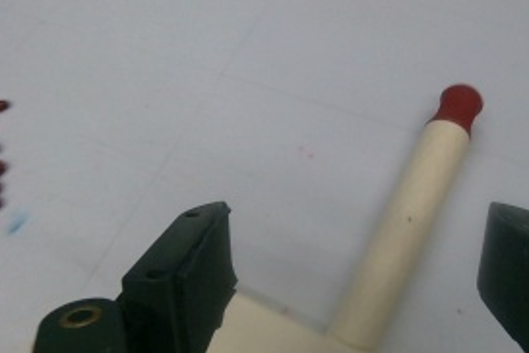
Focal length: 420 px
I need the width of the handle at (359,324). I'd say 2.1 centimetres.
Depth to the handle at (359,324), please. I'd estimate 17.5 centimetres.
